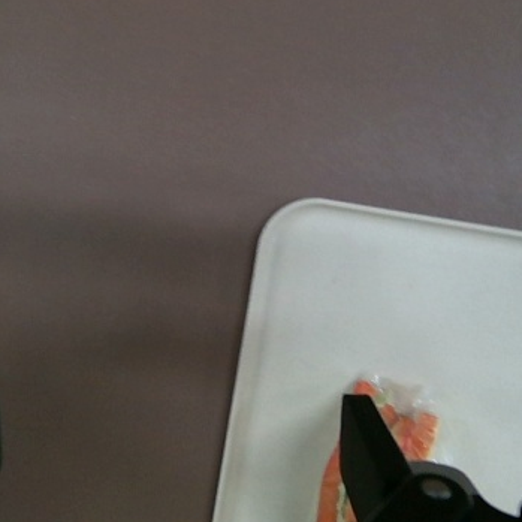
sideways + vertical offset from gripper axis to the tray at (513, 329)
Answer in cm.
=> 18.2 cm to the right; 4.0 cm down
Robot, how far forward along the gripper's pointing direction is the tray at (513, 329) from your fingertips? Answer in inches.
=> 6.3 in
